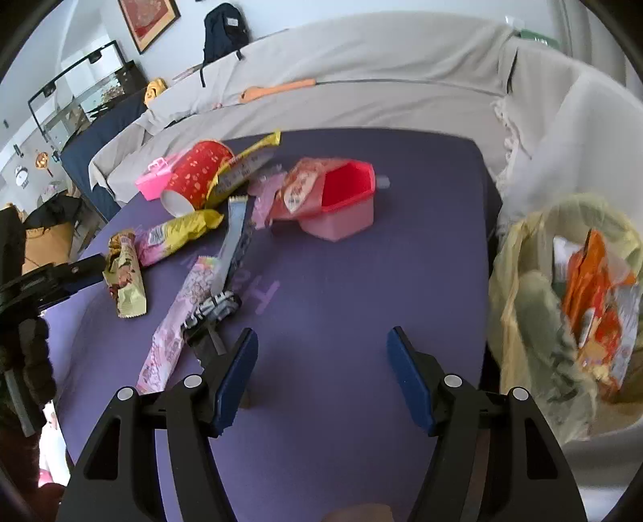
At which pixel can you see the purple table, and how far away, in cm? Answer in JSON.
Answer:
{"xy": [361, 281], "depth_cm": 15.4}

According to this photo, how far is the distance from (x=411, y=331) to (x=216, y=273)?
0.130 m

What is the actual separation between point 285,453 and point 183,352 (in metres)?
0.097

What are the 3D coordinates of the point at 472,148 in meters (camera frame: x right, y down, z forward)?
(0.186, -0.149, 0.239)

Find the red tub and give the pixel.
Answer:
[341, 200]

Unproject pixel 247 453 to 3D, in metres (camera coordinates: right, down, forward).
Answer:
(-0.039, 0.096, 0.099)

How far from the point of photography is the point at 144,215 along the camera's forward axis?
31.3cm

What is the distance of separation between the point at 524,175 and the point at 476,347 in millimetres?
236

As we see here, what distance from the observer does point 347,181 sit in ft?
0.600

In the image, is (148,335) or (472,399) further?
(148,335)

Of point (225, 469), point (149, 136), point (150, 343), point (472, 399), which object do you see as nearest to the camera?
point (472, 399)

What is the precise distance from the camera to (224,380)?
0.245 ft

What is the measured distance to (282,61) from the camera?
75.3cm

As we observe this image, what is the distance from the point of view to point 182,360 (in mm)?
142

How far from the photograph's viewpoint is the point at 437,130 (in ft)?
1.133

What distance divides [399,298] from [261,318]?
0.086m

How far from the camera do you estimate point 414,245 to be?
0.164 meters

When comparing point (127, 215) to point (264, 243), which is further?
point (127, 215)

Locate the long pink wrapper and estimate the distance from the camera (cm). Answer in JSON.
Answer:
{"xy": [177, 321], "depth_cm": 15.1}

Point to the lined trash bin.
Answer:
(562, 288)

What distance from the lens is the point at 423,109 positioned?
404 millimetres
